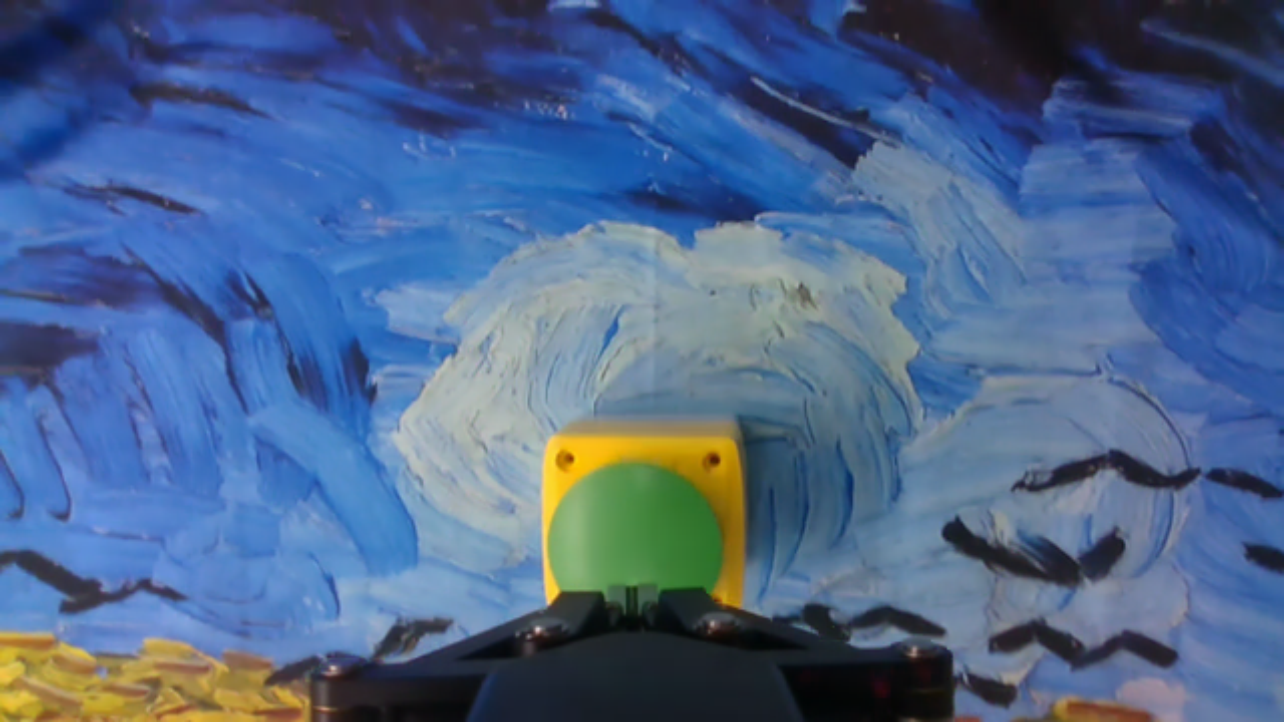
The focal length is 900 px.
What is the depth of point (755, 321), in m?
0.373
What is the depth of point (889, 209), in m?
0.363
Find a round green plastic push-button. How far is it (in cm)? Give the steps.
Location: (634, 534)
Opposite edges: (550, 527), (717, 527)
Apparent span = 717 − 550 = 167 px
True span ≈ 5.5 cm
Depth = focal length × true span / apparent span = 900 × 5.5 / 167 = 29.6 cm
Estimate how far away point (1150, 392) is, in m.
0.355
